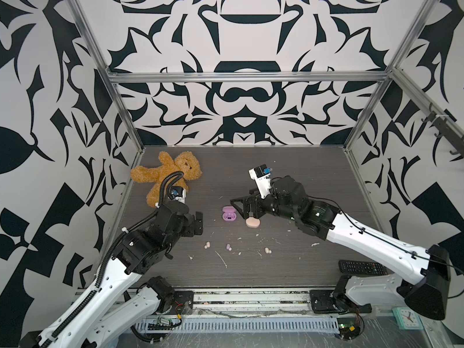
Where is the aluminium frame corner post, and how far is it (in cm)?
(363, 121), 112.8 cm
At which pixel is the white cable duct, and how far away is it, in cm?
(189, 324), 71.7 cm
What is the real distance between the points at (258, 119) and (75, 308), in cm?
100.5
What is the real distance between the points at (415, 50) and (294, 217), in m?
0.835
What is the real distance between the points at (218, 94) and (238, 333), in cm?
95.1
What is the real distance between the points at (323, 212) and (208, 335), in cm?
54.5
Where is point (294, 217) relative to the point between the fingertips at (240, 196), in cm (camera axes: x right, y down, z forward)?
13.1, 3.2, -16.9
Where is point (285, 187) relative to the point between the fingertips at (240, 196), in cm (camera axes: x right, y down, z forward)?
10.5, -4.3, -18.5
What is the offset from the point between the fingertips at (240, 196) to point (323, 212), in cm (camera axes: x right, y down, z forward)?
19.5, 1.5, -18.6
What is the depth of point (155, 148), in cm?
125.4
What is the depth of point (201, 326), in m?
0.715
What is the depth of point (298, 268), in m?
0.843
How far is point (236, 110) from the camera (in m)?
1.119
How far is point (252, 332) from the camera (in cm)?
70.5
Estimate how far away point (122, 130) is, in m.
1.116
